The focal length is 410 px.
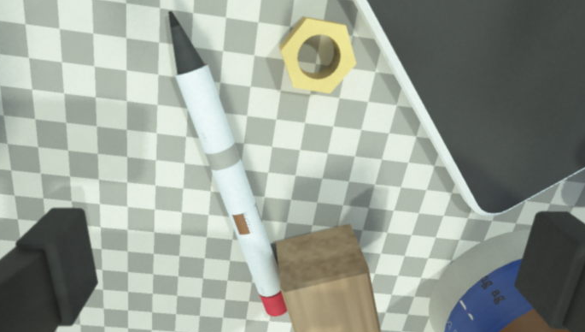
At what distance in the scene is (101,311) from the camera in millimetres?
160

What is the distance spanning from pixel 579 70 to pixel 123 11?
137 millimetres

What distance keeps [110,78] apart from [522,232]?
0.516ft

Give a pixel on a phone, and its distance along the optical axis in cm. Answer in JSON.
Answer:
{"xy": [507, 71], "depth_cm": 12.8}

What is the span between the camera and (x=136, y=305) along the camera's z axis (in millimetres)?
160

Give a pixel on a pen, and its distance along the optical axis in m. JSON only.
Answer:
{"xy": [226, 167], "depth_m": 0.129}

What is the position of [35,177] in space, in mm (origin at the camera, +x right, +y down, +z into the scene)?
(-88, 4, 135)

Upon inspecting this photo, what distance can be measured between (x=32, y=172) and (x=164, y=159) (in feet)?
0.148

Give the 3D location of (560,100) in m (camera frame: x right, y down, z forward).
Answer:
(0.083, -0.020, 0.133)

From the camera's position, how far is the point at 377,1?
0.381 feet

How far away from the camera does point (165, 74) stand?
126mm

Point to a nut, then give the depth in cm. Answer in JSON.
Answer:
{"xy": [335, 67], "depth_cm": 12.3}

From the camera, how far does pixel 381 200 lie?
0.151m

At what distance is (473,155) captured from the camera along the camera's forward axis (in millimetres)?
138

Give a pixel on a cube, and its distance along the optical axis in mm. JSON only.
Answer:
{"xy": [327, 287], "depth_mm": 129}

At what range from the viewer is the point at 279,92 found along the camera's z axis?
0.432 feet

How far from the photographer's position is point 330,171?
0.144 meters
